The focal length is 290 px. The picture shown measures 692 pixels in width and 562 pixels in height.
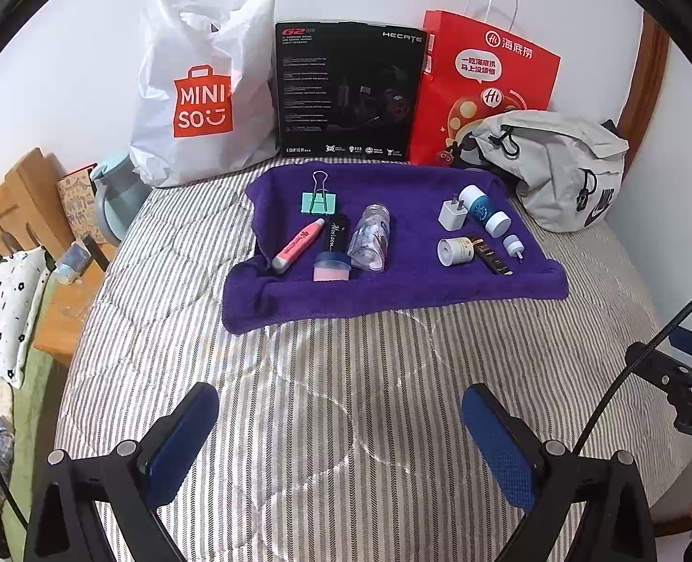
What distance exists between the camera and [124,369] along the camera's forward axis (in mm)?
225

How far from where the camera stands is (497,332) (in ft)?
0.902

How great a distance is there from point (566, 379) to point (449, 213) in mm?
243

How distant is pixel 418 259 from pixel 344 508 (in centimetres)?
26.0

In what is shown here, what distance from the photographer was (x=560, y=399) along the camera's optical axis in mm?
225

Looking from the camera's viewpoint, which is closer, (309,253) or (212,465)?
(212,465)

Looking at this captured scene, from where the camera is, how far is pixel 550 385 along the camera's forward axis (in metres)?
0.236

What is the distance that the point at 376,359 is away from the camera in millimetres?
252

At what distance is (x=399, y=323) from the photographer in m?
0.277

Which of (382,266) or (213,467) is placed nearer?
(213,467)

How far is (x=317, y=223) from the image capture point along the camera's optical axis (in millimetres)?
336

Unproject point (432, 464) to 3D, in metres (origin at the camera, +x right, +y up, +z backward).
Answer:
(0.071, -0.145, -0.194)

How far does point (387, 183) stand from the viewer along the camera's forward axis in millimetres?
398

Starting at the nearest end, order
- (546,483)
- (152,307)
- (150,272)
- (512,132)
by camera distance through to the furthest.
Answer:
(546,483), (152,307), (150,272), (512,132)

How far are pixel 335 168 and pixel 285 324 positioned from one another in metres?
0.229

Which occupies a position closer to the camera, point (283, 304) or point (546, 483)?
point (546, 483)

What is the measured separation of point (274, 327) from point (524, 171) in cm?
38.9

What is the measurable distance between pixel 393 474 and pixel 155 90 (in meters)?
0.536

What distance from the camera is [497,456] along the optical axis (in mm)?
74

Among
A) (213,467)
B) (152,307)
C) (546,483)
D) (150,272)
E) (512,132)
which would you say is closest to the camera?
(546,483)

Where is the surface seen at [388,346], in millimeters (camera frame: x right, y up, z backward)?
(38, -60, -261)

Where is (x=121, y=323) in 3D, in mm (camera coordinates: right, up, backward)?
(-253, -43, -257)

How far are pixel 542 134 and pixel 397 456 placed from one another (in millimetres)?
435
